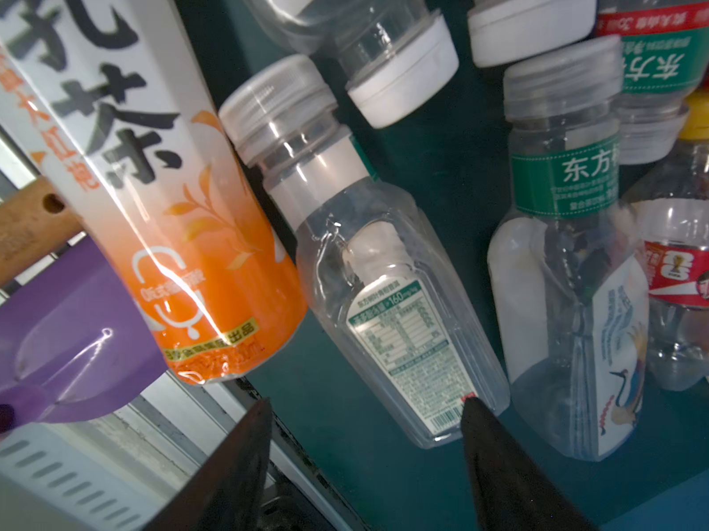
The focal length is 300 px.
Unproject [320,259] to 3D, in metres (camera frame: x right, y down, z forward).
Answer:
(-0.012, -0.002, 0.110)

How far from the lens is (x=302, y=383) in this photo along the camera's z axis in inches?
7.82

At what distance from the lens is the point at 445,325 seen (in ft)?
0.376

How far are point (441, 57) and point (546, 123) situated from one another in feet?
0.157

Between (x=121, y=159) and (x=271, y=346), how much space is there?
71mm

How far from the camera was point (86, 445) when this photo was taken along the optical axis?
0.609ft

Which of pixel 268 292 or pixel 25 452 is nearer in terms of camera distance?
pixel 268 292

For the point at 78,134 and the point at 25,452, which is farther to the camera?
the point at 25,452

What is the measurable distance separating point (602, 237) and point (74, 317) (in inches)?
8.94

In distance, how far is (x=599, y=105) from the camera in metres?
0.106

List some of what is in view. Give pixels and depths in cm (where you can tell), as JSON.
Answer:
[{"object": "purple scoop", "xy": [68, 340], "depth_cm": 13.5}, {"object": "flat clear bottle", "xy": [393, 321]}, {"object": "orange-and-white tea bottle", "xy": [165, 206], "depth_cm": 8.9}]

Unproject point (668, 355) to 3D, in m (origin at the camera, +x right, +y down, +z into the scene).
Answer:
(0.188, 0.050, 0.176)

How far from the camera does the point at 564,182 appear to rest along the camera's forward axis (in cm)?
11.7

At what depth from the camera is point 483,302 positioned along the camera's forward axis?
0.197 m

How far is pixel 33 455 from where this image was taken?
180 millimetres

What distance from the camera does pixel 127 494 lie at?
0.208 meters

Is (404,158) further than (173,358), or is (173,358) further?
(404,158)

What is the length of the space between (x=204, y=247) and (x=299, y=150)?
44mm
